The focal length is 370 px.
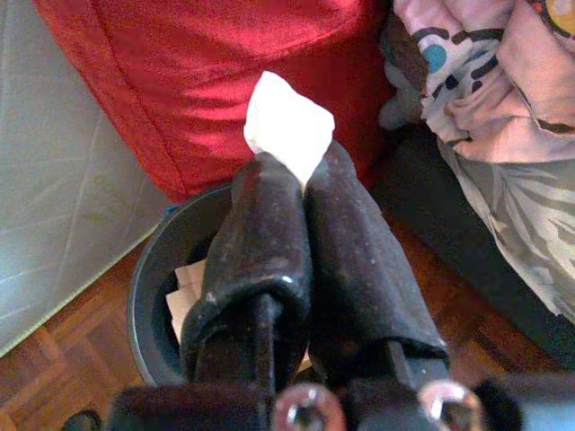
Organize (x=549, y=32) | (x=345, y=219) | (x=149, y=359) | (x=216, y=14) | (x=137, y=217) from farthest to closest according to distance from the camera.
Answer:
1. (x=137, y=217)
2. (x=149, y=359)
3. (x=549, y=32)
4. (x=216, y=14)
5. (x=345, y=219)

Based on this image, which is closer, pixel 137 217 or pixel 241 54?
pixel 241 54

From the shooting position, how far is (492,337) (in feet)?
2.17

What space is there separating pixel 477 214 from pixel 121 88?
0.47 m

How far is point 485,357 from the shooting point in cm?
65.2

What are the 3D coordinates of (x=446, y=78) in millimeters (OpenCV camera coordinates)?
(163, -132, 350)

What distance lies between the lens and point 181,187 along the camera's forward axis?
1.422ft

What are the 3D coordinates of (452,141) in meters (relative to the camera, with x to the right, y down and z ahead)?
(0.195, -0.081, 0.406)

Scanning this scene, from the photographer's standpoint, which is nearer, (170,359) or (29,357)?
(170,359)

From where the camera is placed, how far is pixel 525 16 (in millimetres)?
292

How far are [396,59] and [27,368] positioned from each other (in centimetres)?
82.4

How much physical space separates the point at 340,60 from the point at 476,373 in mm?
607

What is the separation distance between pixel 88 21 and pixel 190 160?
0.619 ft

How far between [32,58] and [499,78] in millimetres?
425

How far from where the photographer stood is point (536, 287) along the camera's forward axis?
50.1 centimetres

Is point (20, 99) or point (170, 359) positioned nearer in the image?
point (20, 99)

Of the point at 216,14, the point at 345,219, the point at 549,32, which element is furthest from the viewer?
the point at 549,32

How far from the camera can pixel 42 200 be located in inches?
17.93

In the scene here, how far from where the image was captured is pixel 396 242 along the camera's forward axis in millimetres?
65

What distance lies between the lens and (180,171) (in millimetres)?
398

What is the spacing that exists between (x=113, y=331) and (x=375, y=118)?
2.037 ft

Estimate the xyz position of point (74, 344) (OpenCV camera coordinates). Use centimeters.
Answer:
(-40.2, 25.6, 69.4)

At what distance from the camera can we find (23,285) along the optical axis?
564 mm
